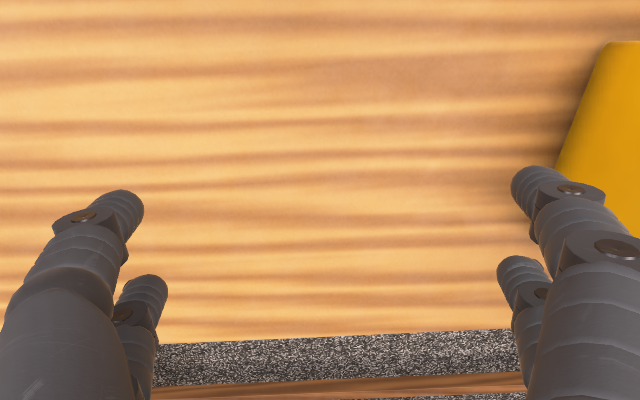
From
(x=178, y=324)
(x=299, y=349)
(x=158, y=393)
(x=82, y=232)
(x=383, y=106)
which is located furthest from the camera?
(x=299, y=349)

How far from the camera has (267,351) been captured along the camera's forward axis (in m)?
1.633

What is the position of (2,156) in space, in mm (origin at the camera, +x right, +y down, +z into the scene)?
(-361, -50, 403)

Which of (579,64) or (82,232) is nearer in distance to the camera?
(82,232)

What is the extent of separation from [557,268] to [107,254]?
10.9cm

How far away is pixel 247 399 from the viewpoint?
1356 mm

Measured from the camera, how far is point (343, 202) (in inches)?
16.71

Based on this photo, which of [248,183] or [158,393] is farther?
[158,393]

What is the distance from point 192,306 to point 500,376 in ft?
4.397

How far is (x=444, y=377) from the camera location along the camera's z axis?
1.370 meters

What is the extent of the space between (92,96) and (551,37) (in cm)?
47.6

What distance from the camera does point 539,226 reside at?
9.5cm

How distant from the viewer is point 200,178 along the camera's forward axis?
0.413m

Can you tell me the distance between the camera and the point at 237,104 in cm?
37.9

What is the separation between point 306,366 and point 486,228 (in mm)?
1467

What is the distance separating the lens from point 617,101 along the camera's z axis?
0.328 meters

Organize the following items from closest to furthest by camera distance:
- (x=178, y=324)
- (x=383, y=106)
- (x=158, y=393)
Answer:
(x=383, y=106)
(x=178, y=324)
(x=158, y=393)

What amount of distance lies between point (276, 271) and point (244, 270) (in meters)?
0.042

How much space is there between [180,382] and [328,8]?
1870mm

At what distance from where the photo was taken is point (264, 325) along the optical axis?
0.501 m

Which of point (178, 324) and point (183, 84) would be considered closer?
point (183, 84)

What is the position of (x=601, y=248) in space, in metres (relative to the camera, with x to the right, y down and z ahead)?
(0.056, 0.010, 0.071)

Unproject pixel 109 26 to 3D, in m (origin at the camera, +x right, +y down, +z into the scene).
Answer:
(-0.208, -0.171, 0.349)
